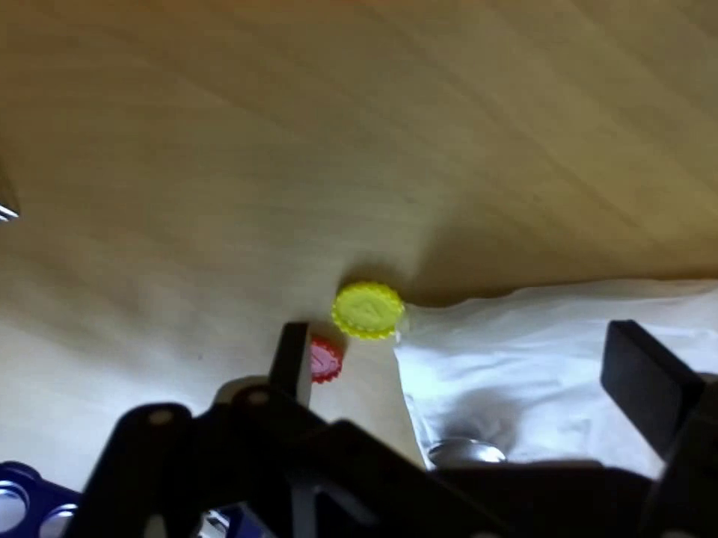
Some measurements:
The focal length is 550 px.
What's the distance to the red disc at (325, 361) from the camera position? Use m. Reply in plain English.
The camera sees the red disc at (325, 361) at a depth of 0.275 m.
Find a crinkled white packet. Give the pixel, then the depth in m.
(518, 337), 0.244 m
Work out how far the yellow disc at (368, 310) is from the spot at (308, 482). Use m. Reply in plain English.
The yellow disc at (368, 310) and the spot at (308, 482) are 0.154 m apart.
